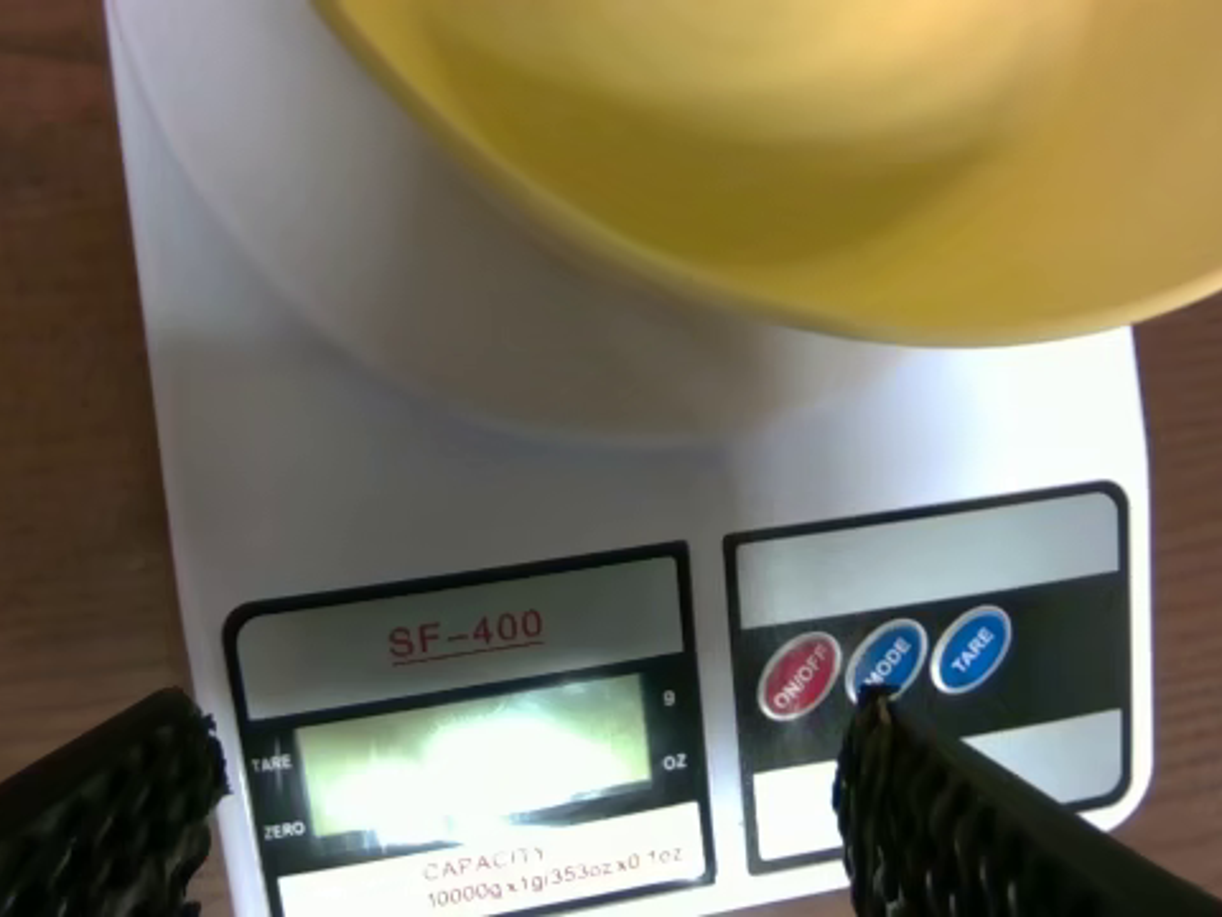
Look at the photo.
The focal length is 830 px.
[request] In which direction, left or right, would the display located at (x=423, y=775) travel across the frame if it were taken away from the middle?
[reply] left
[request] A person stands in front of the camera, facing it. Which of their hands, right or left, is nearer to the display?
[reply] right
